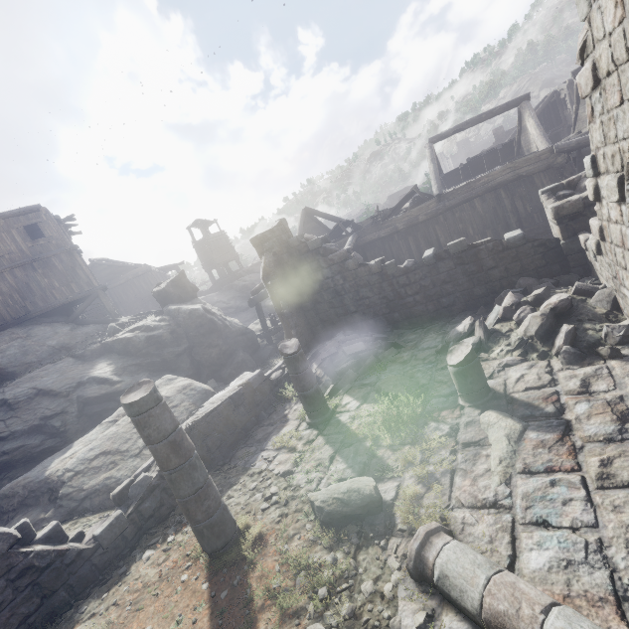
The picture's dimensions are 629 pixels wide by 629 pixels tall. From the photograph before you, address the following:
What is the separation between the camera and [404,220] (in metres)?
16.4

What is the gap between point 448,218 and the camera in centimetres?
1548

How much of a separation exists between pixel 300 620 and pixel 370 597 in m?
0.90

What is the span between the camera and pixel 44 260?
63.1 ft

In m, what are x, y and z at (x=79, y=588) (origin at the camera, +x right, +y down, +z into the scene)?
(-4.14, 4.84, 5.64)

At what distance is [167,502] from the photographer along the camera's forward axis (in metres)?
7.21

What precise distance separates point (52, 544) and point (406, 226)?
1674 centimetres

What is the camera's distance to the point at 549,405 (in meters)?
5.41

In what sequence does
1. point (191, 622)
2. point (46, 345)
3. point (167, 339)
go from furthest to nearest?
point (46, 345) → point (167, 339) → point (191, 622)

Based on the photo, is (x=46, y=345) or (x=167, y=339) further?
(x=46, y=345)

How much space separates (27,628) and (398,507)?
20.1ft

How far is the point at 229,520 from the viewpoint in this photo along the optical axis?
535 centimetres

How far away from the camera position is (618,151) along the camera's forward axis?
4387mm

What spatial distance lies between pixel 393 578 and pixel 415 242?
49.5ft

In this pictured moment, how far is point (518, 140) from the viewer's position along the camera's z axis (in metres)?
18.7

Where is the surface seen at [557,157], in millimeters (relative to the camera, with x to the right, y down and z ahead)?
(9997, -6455, 13009)

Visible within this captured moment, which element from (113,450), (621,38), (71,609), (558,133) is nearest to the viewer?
(621,38)

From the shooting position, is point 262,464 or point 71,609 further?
point 262,464

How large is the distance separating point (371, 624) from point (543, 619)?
1.81 metres

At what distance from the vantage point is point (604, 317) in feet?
21.6

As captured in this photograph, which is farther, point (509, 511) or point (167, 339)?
point (167, 339)

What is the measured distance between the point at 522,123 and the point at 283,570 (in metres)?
22.2

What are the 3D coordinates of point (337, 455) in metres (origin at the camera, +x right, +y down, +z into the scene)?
(0.49, 2.99, 6.75)
